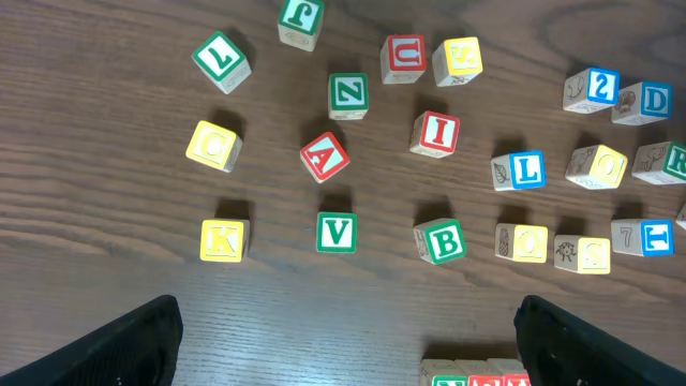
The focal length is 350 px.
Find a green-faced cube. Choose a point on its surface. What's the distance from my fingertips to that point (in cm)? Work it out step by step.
Where the fingertips would meet: at (341, 316), depth ≈ 9.5 cm
Green-faced cube: at (348, 89), depth ≈ 27.5 cm
Ahead = object depth − fingertip depth = 27.5 − 9.5 = 18.0 cm
Right of the fingertips ≈ 0.4 cm
Down from the fingertips ≈ -11.5 cm
Distance = √(ahead² + right² + down²) = √(18.0² + 0.4² + (-11.5)²) = 21.4 cm
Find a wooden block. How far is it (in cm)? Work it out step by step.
Location: (220, 59)
Edge pixels: (208, 77), (237, 48)
Size in pixels = √((237 − 208)² + (77 − 48)²) = 41 px
Actual size ≈ 3.1 cm
Distance from the camera = focal length × actual size ÷ size in pixels = 350 × 3.1 ÷ 41 = 26.5 cm
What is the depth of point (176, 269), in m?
0.28
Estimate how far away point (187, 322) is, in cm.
28.3
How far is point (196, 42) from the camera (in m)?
0.29
